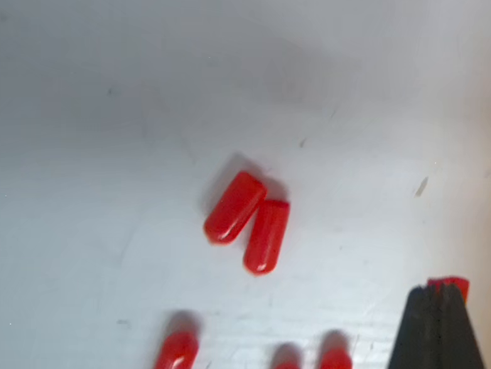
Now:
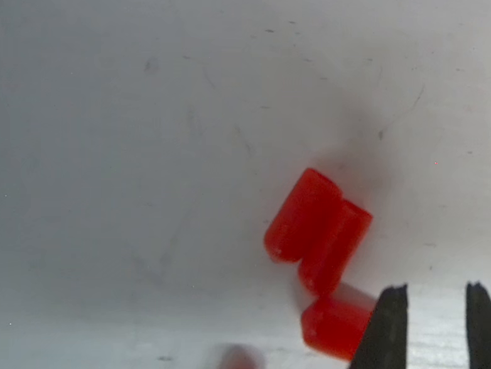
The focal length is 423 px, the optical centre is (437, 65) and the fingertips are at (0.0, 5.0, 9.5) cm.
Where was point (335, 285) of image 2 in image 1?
[261, 261]
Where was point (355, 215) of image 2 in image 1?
[279, 208]
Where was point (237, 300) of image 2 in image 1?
[183, 276]
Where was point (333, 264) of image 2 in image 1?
[259, 245]
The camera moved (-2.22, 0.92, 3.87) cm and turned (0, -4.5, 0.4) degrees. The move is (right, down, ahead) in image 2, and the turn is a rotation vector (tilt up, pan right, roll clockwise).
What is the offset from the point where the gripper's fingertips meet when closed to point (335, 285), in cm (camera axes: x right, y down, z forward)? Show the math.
Same point in image 1: (261, 261)
Lens distortion: small
Corrected for the turn = (261, 261) rotated by (0, 4.5, -0.4) degrees = (300, 256)
Parallax in x = 300 - 335 = -35 px
Pixels from centre = 300 - 437 = -137 px
Depth = (focal length × move right - pixels from centre × move ahead) / parallax = (423 × (-2.22) - (-137) × 3.87) / (-35) = (-939.06 - (-530.19)) / (-35) = -408.87 / (-35) = 11.7 cm
Right of the camera ≈ -2.8 cm
Down from the camera ≈ 5.7 cm
From the fingertips = (right, down, depth) - fingertips = (-2.8, 5.7, 11.7) - (0.0, 5.0, 9.5) = (-2.8, 0.7, 2.2) cm
Between the fingers? no
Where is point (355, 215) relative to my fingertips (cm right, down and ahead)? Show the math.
Same point in image 1: (279, 208)
Lens distortion: small
Corrected for the turn = (279, 208) rotated by (0, 4.5, -0.4) degrees = (317, 205)
Parallax in x = 317 - 355 = -38 px
Pixels from centre = 317 - 437 = -120 px
Depth = (focal length × move right - pixels from centre × move ahead) / parallax = (423 × (-2.22) - (-120) × 3.87) / (-38) = (-939.06 - (-464.4)) / (-38) = -474.66 / (-38) = 12.5 cm
Right of the camera ≈ -2.4 cm
Down from the camera ≈ 4.2 cm
From the fingertips = (right, down, depth) - fingertips = (-2.4, 4.2, 12.5) - (0.0, 5.0, 9.5) = (-2.4, -0.8, 3.0) cm
Between the fingers? no
